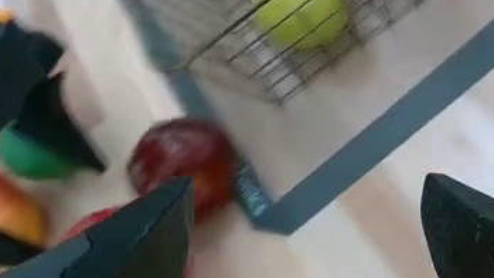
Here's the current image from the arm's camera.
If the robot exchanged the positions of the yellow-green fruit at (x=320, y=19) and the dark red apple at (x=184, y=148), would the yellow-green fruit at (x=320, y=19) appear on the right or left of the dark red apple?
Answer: left
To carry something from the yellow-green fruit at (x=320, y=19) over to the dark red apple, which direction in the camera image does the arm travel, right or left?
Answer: left
